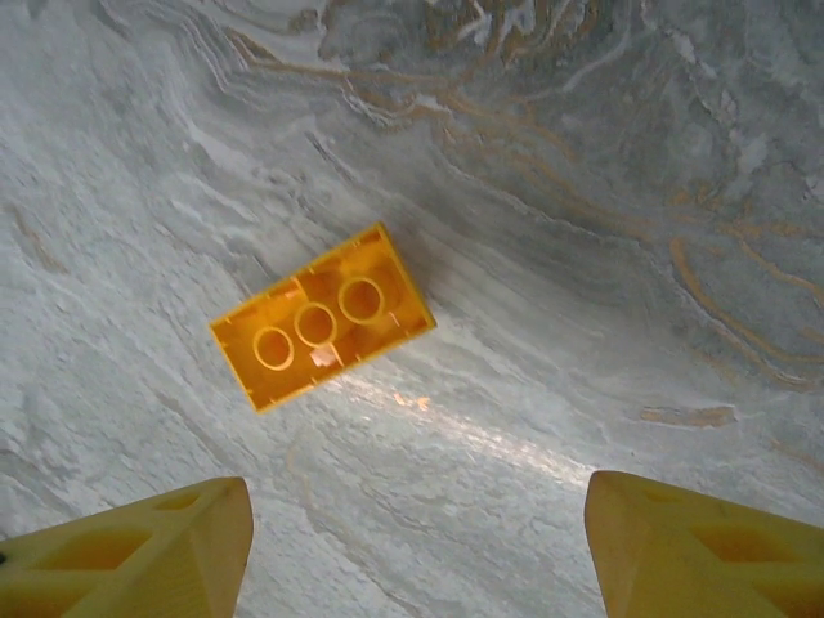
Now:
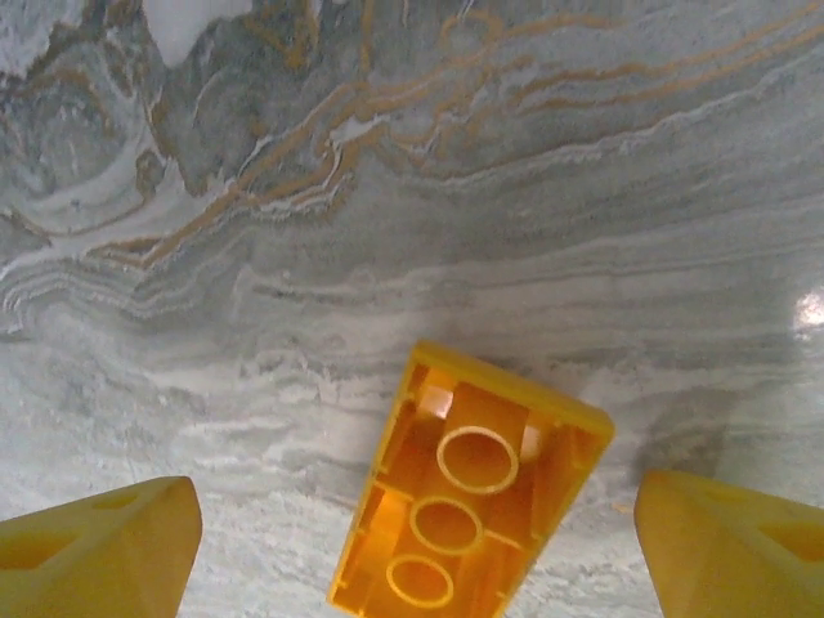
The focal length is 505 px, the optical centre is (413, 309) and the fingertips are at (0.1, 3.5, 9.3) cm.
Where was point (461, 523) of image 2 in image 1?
[323, 329]
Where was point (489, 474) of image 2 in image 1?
[360, 312]
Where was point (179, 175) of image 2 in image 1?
[320, 39]
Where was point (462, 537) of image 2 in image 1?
[318, 337]
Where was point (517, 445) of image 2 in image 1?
[386, 307]
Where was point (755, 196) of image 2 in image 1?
[570, 284]
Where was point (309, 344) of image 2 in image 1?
[310, 187]
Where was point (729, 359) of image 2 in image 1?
[505, 353]
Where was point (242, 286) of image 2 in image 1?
[300, 125]
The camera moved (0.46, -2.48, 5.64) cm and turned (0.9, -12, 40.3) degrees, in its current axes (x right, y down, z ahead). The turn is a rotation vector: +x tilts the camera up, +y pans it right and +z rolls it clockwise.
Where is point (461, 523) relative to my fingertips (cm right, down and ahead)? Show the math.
In image 1: (323, 329)
Lens distortion: small
Corrected for the turn = (323, 329) rotated by (-0.9, 12, -40.3) degrees = (458, 353)
Disparity in y = 353 − 523 = -170 px
Pixels from centre = 353 − 309 = 44 px
Depth = (focal length × move down − pixels from centre × move ahead) ÷ disparity = (505 × (-2.48) − 44 × 5.64) ÷ (-170) = (-1252.4 − 248.16) ÷ (-170) = -1500.56 ÷ (-170) = 8.8 cm
Right of the camera = (x − centre x) × depth ÷ focal length = (461 − 413) × 8.8 ÷ 505 = 0.8 cm
Down from the camera = (y − centre y) × depth ÷ focal length = (523 − 309) × 8.8 ÷ 505 = 3.7 cm
Offset = (right, down, depth) − fingertips = (0.8, 3.7, 8.8) − (0.1, 3.5, 9.3) = (0.7, 0.2, -0.5) cm
Between the fingers? yes
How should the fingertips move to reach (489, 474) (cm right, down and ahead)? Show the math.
In image 1: (360, 312)
Lens distortion: small
Corrected for the turn = (360, 312) rotated by (-0.9, 12, -40.3) degrees = (475, 317)
Disparity in y = 317 − 474 = -157 px
Pixels from centre = 317 − 309 = 8 px
Depth = (focal length × move down − pixels from centre × move ahead) ÷ disparity = (505 × (-2.48) − 8 × 5.64) ÷ (-157) = (-1252.4 − 45.12) ÷ (-157) = -1297.52 ÷ (-157) = 8.3 cm
Right of the camera = (x − centre x) × depth ÷ focal length = (489 − 413) × 8.3 ÷ 505 = 1.2 cm
Down from the camera = (y − centre y) × depth ÷ focal length = (474 − 309) × 8.3 ÷ 505 = 2.7 cm
Offset = (right, down, depth) − fingertips = (1.2, 2.7, 8.3) − (0.1, 3.5, 9.3) = (1.1, -0.8, -1.0) cm
Between the fingers? maybe
